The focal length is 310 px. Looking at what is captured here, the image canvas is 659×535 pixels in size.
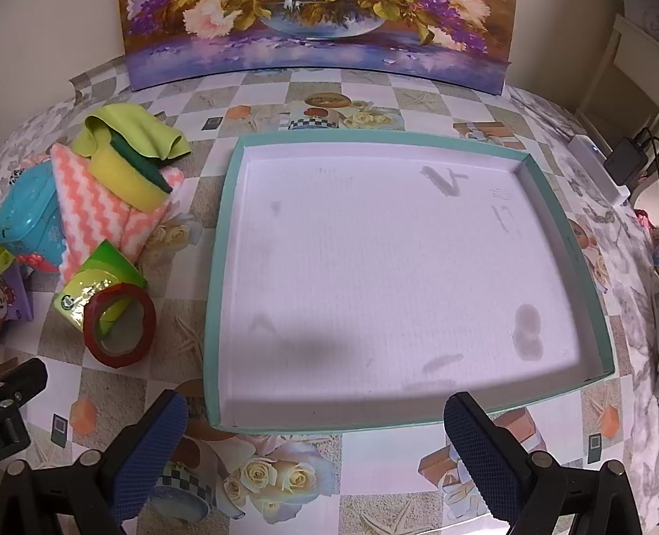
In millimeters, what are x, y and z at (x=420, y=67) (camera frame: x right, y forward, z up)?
(135, 369, 294)

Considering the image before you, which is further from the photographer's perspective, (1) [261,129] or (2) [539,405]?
(1) [261,129]

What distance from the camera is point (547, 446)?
0.509ft

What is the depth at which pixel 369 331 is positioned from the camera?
193 millimetres

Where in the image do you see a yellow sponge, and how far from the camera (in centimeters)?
(127, 174), 17.9 centimeters

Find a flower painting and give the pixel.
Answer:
(318, 8)

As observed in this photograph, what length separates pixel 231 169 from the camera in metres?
0.226

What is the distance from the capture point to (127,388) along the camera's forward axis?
16.8cm

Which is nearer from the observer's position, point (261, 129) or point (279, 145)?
point (279, 145)

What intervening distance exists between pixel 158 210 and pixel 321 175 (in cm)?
14.2

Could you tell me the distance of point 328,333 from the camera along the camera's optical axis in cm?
19.2

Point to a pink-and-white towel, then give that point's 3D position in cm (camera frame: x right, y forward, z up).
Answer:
(96, 209), at (-17.9, 18.8, 5.1)

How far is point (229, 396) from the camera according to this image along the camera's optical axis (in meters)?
0.169

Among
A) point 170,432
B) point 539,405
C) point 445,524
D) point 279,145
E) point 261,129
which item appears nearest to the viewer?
point 170,432

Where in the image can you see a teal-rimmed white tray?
(559, 229)

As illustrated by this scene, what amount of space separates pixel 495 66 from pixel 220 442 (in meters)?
0.560

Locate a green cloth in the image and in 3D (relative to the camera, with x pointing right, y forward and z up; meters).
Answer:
[142, 134], at (-0.146, 0.198, 0.112)

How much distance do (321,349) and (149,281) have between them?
0.142 m

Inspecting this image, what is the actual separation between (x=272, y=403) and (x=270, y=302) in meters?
0.066

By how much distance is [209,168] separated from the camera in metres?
0.268

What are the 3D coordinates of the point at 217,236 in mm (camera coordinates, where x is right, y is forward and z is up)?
(-73, 195, 22)

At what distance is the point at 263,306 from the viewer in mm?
199
